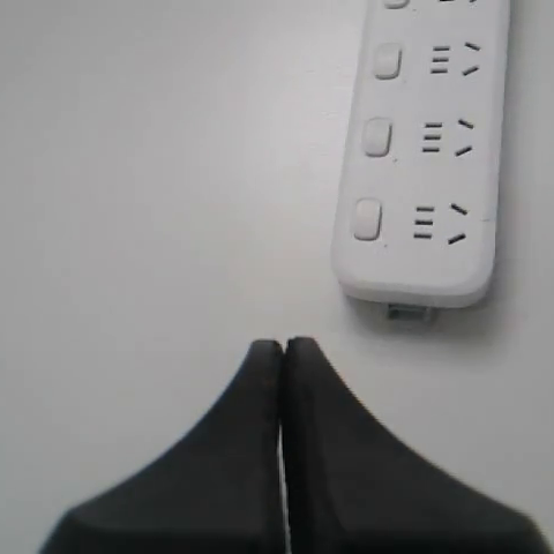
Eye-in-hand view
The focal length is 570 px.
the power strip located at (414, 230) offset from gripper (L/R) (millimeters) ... 57 right
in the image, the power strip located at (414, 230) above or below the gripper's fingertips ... above
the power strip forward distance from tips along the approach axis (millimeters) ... 136
